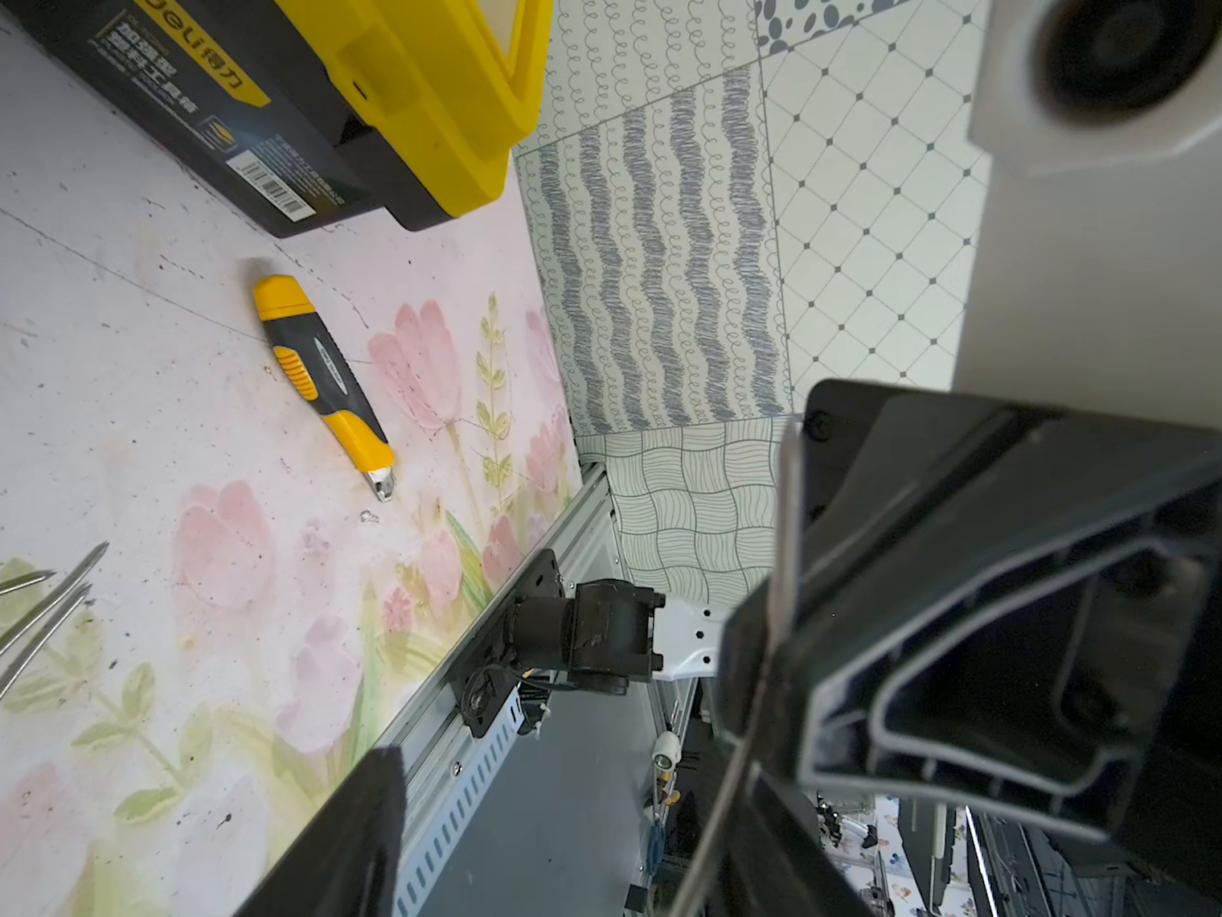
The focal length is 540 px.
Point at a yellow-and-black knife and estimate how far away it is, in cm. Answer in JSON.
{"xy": [307, 353], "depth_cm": 32.4}
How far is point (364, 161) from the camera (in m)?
0.249
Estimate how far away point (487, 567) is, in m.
0.516
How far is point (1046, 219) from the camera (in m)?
0.102
